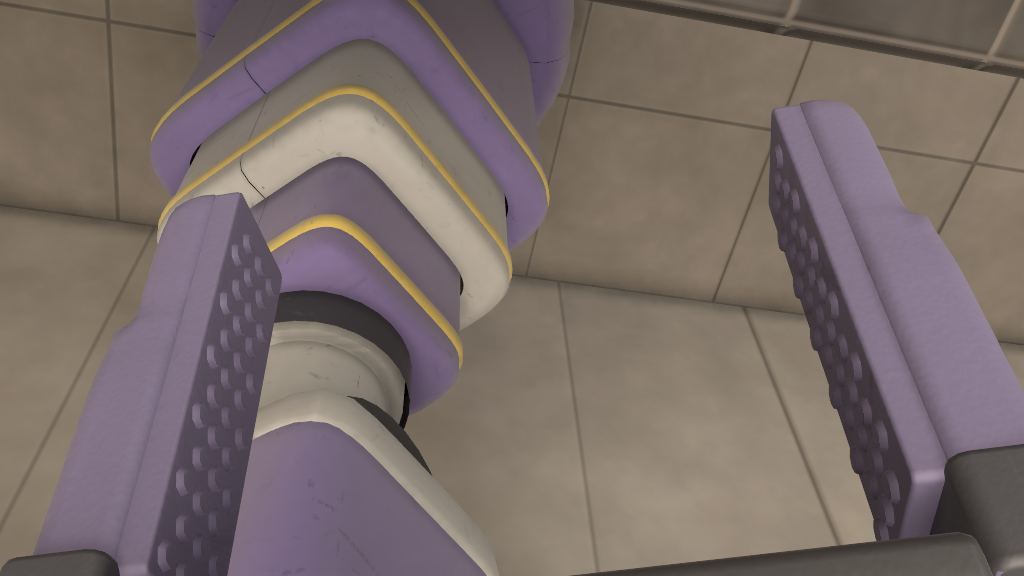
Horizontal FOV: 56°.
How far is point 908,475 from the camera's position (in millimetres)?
83

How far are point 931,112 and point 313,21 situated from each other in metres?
0.96

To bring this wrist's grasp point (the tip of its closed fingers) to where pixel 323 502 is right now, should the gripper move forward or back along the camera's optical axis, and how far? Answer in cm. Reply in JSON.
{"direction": "forward", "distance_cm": 23.5}

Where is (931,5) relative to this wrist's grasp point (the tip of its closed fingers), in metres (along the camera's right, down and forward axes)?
(0.171, -0.102, 0.260)

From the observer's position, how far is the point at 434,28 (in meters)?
0.73

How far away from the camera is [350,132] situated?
2.052 feet

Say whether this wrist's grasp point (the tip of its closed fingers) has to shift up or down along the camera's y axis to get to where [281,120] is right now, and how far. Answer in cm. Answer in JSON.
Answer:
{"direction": "up", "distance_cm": 10.1}

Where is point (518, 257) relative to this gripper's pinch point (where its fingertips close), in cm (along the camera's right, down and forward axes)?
(1.0, -3.4, 131.4)

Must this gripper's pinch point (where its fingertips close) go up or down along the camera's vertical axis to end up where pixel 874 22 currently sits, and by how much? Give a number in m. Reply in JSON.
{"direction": "up", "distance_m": 0.096}

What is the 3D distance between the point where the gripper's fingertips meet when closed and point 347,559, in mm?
261

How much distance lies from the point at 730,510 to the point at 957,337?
1.10 m

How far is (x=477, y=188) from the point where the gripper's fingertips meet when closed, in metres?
0.60

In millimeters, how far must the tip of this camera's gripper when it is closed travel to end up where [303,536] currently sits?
252

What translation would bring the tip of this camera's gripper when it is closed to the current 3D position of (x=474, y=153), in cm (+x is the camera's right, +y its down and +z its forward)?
(-3.0, -9.6, 64.2)

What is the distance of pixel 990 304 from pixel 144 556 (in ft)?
5.40

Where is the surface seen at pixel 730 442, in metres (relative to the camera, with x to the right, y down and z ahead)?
(0.282, 0.200, 1.240)

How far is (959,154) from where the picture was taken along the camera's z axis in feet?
4.50

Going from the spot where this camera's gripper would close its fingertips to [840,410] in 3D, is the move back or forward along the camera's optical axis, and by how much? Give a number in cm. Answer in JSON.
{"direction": "back", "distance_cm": 2.7}

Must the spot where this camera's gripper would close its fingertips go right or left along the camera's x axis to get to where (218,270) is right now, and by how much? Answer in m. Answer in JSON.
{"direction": "left", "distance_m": 0.035}

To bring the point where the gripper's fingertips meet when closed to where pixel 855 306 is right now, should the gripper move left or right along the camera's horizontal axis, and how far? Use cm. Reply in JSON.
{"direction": "right", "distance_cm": 3.5}
